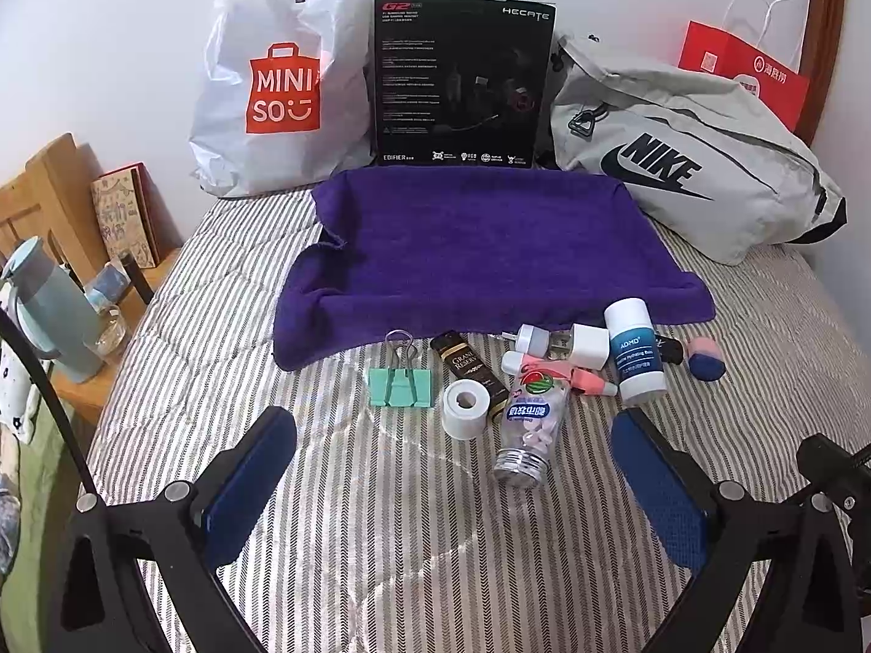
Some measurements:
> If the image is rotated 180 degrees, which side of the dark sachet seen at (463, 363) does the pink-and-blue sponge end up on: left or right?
Left
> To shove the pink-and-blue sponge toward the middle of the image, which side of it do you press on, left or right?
Right
